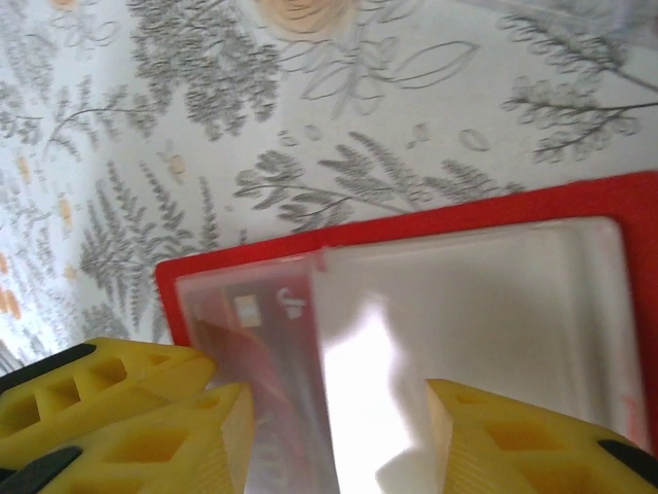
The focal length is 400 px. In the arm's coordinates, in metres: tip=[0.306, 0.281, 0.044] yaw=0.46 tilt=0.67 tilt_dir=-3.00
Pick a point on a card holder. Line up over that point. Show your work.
Card holder: at (463, 298)
Spot straight below the gripper: (390, 354)
Offset right in the picture ≈ 0.018 m
Offset up in the picture ≈ 0.020 m
Picture right, in the arm's axes = (cos(yaw), sin(yaw)) = (cos(0.46), sin(0.46)) = (0.896, 0.444)
Picture up, in the arm's axes = (-sin(yaw), cos(yaw)) = (-0.444, 0.896)
Move = offset right × picture right + offset up × picture up = 0.018 × (0.896, 0.444) + 0.020 × (-0.444, 0.896) = (0.007, 0.026) m
Target = tip + move = (0.306, 0.281) + (0.007, 0.026) = (0.313, 0.307) m
Length of the move = √(0.007² + 0.026²) = 0.027 m
Lined up before moving (within 0.02 m)? 0.027 ≥ 0.02, so no
